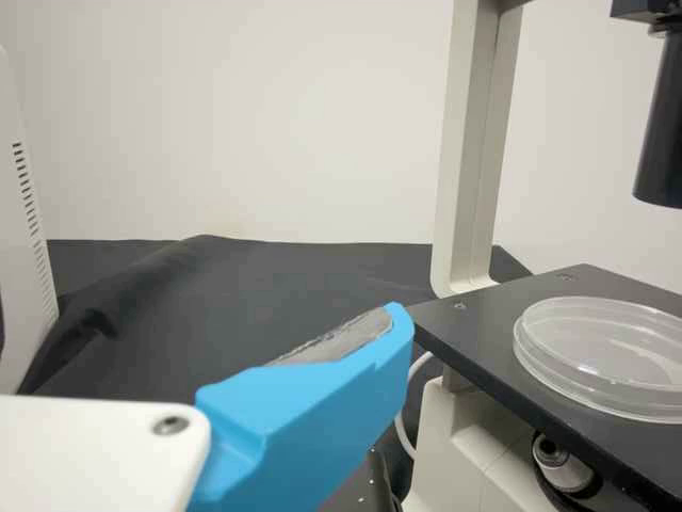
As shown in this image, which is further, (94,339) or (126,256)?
(126,256)

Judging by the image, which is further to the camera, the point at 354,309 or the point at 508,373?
the point at 354,309

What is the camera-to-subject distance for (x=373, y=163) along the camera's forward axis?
88.0 cm

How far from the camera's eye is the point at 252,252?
88.4 cm

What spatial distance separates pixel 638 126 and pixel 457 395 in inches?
29.02

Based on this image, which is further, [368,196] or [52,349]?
[368,196]

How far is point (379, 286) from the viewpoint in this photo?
73.1cm

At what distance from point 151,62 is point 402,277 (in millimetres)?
594

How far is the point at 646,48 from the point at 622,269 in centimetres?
38.7

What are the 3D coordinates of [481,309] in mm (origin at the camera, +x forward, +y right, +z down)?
(275, 82, 33)

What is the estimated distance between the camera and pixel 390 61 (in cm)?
82.2

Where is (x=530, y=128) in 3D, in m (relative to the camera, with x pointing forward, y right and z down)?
(0.818, 0.329, -0.221)

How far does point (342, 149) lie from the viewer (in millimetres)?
875

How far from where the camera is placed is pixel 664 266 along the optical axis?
885 mm

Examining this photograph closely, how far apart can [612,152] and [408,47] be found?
40.0 centimetres

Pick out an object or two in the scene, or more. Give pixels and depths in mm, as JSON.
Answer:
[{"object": "petri dish", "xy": [618, 357], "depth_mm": 226}]

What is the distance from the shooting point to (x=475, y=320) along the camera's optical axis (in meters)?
0.262

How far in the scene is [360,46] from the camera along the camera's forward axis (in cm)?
81.7
